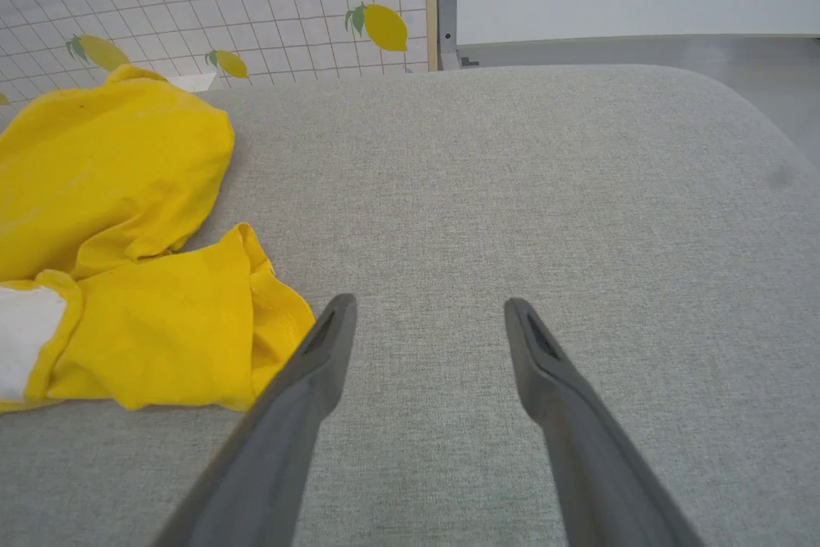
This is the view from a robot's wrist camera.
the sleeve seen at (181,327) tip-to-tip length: 11.7 cm.
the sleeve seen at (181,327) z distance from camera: 16.6 cm.
